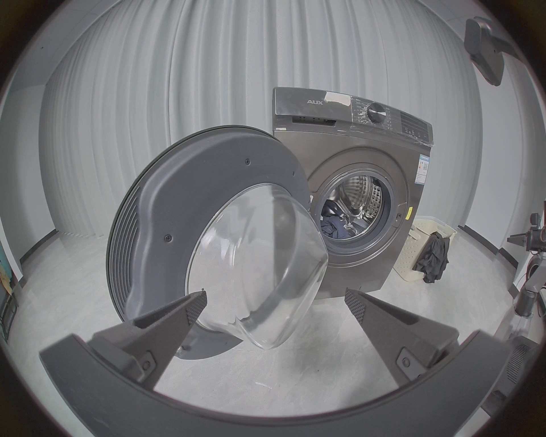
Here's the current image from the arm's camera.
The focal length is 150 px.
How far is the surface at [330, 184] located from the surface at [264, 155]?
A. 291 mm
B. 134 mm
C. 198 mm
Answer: A
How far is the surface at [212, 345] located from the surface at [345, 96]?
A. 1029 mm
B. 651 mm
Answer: B
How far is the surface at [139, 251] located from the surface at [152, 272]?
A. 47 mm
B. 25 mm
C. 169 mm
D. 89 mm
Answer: B
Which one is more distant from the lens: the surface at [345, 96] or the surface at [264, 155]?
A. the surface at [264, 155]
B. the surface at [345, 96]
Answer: B
